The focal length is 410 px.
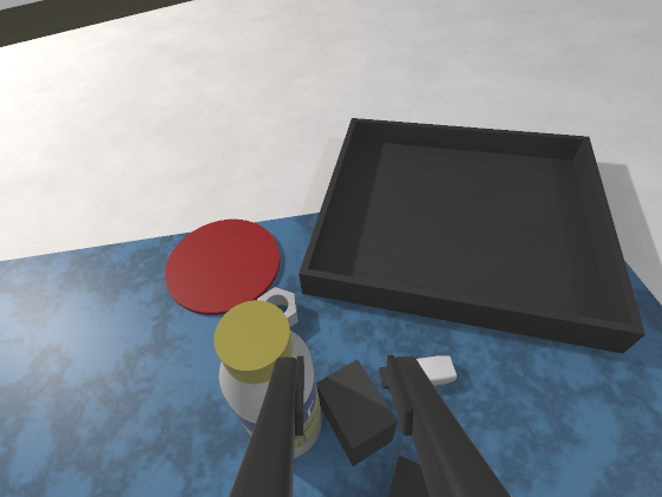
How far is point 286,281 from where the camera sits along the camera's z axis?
1.003 feet

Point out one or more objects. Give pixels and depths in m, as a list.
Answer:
- nut (284, 301): 0.287 m
- bottle (253, 361): 0.153 m
- tray (474, 233): 0.324 m
- USB stick (433, 368): 0.251 m
- coaster (222, 266): 0.312 m

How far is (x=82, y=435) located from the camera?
0.794ft

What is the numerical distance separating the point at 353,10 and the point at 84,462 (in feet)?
2.129

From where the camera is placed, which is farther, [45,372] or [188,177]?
[188,177]

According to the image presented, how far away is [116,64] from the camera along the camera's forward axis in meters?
0.547

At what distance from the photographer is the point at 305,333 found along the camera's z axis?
27.9 centimetres

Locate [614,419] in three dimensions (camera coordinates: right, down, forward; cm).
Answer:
(15.6, 9.4, 24.1)

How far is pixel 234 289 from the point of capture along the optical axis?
29.8 centimetres

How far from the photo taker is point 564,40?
517mm

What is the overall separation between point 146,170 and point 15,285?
0.152 metres

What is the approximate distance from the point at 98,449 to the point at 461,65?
517 millimetres

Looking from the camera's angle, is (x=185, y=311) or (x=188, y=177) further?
(x=188, y=177)

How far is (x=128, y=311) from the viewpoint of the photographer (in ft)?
0.967

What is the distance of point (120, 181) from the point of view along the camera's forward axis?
388 millimetres

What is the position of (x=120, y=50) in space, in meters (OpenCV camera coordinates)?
(-0.313, -0.295, 0.575)

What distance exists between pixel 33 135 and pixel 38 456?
372mm

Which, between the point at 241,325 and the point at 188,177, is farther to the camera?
the point at 188,177
